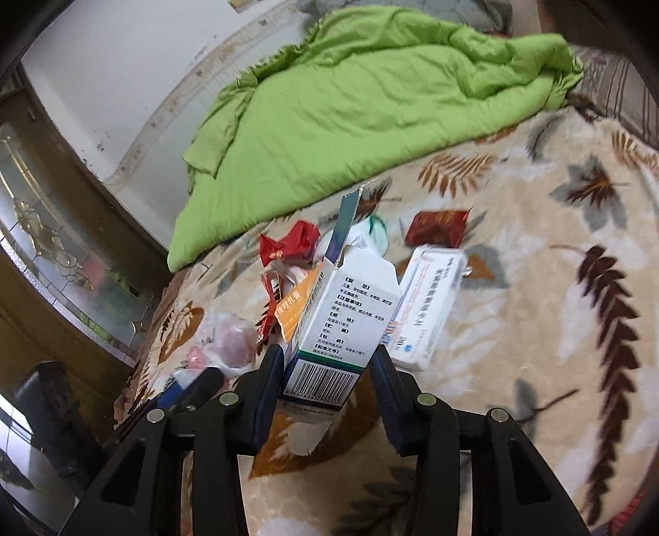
1. How far is pixel 350,486 from where the picture was taken, in meters? Leave out the unit.
0.142
2. How far is pixel 201,166 from where the picture was taken, in meters? Leave out the unit.
0.589
3. How far is pixel 343,104 from where the picture was taken, in meters? Leave out the unit.
0.455
